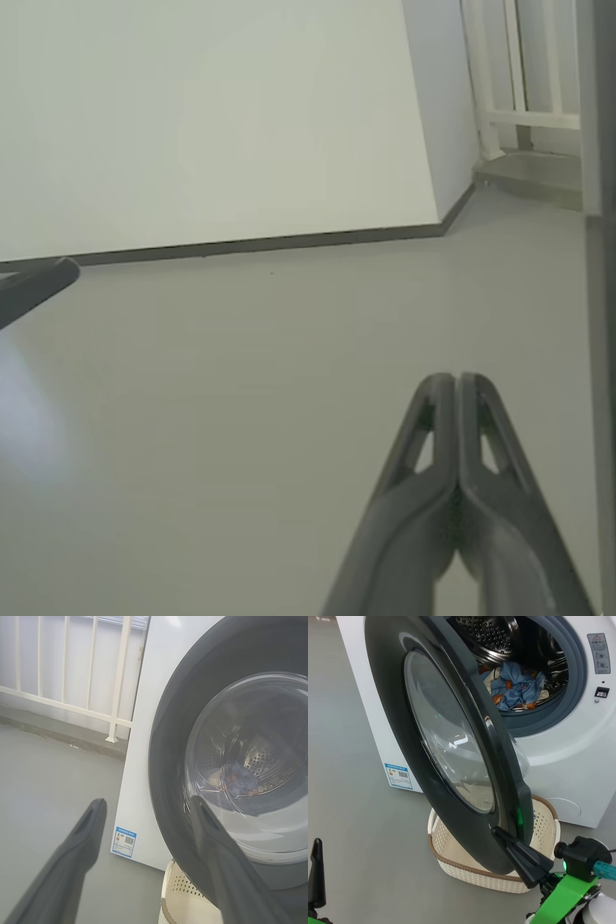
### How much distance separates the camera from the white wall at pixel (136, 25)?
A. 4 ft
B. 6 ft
B

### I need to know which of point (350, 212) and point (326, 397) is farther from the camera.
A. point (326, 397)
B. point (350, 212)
B

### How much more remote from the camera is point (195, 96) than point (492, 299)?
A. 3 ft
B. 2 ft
B

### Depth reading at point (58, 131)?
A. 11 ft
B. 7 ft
B

